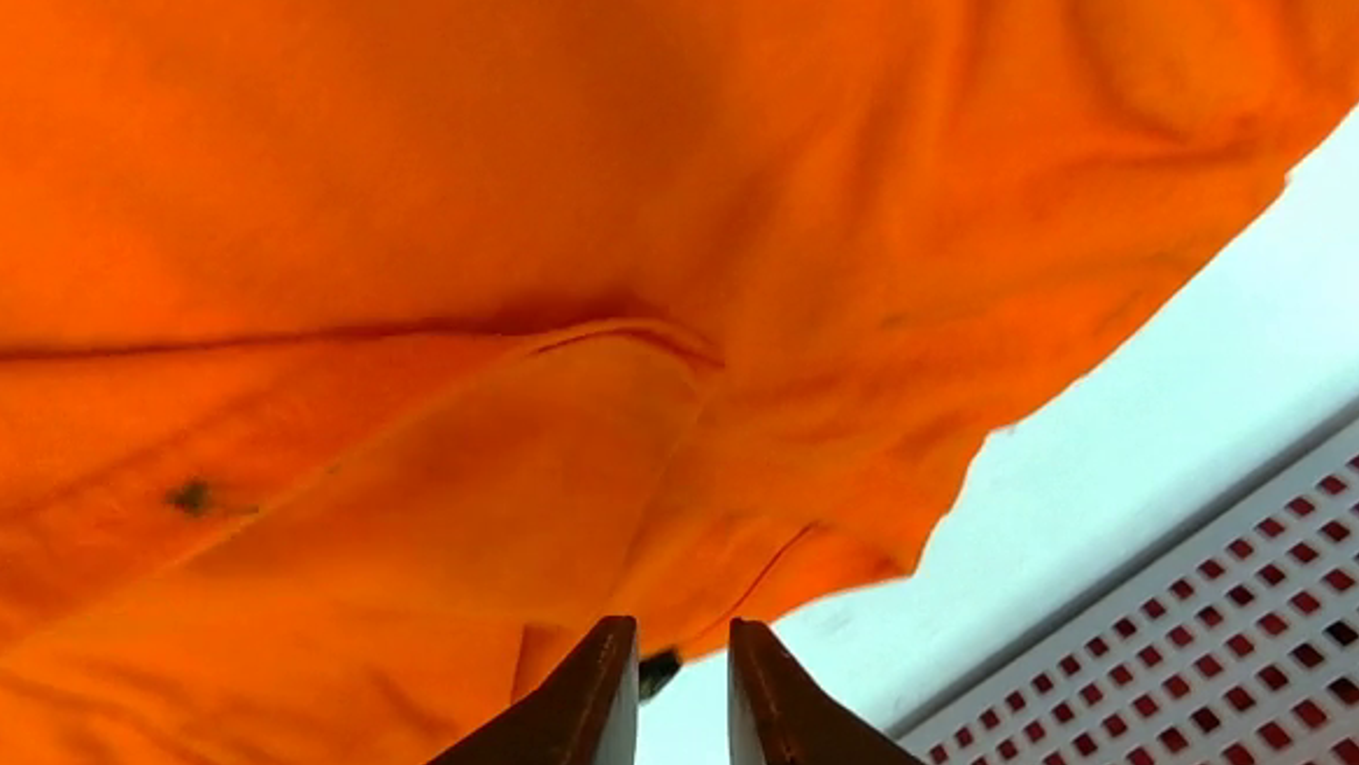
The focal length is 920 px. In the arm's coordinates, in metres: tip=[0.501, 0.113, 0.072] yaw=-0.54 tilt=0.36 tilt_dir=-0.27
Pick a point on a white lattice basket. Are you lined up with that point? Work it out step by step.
White lattice basket: pixel (1269, 642)
Where the gripper would land: (591, 433)
Error right in the image ≈ 0.176 m
Error up in the image ≈ -0.091 m
Image right, in the arm's axes = (cos(yaw), sin(yaw)) = (cos(-0.54), sin(-0.54)) = (0.858, -0.514)
Image up, in the arm's axes = (-sin(yaw), cos(yaw)) = (0.514, 0.858)
Move = error right · image right + error up · image up = 0.176 · (0.858, -0.514) + (-0.091) · (0.514, 0.858) = (0.104, -0.169) m
Goal = tip + move = (0.501, 0.113) + (0.104, -0.169) = (0.605, -0.056) m
Distance to move = √(0.104² + (-0.169)²) = 0.198 m
Lined up (within 0.02 m)? 0.198 ≥ 0.02, so no
